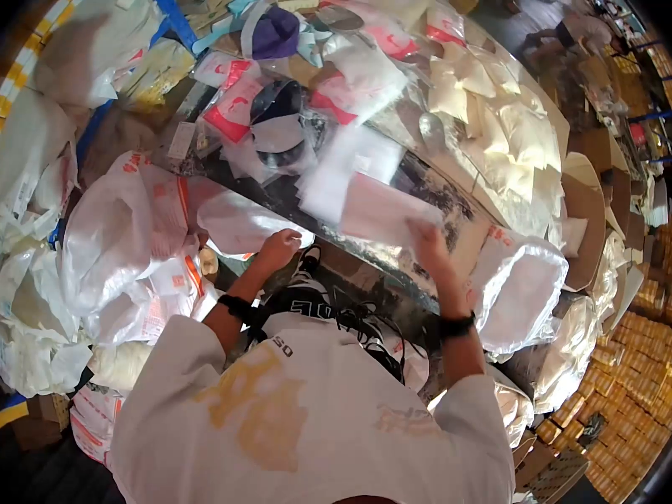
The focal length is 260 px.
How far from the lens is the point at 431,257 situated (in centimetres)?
45.8

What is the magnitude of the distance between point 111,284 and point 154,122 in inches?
22.78

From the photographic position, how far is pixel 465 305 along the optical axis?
0.426 meters

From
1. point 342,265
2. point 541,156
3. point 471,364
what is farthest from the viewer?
point 342,265

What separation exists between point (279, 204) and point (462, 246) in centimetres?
62.4

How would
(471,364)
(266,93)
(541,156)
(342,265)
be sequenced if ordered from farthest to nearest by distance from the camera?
(342,265), (541,156), (266,93), (471,364)

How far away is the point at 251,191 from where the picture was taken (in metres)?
0.740

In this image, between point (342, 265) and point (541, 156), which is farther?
point (342, 265)

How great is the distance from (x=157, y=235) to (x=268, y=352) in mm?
700

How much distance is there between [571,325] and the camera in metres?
0.889

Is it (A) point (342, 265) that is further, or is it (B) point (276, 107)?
(A) point (342, 265)

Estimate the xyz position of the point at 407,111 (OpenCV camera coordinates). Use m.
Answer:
(0.230, -0.456, 0.726)

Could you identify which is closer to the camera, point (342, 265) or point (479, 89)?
point (479, 89)

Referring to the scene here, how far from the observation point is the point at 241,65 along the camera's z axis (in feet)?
2.119

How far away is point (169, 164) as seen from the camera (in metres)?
0.683

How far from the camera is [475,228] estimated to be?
2.691 ft

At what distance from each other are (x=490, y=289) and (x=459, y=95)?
63.3cm

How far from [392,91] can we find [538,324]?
859 millimetres

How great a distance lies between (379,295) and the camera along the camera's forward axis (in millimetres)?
1522

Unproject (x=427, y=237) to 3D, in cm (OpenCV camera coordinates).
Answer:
(17.1, -2.8, 46.1)

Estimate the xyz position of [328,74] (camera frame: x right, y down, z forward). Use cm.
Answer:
(-2.0, -55.2, 66.7)

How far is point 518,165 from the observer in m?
0.711

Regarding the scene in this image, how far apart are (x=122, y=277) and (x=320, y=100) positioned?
0.771 metres
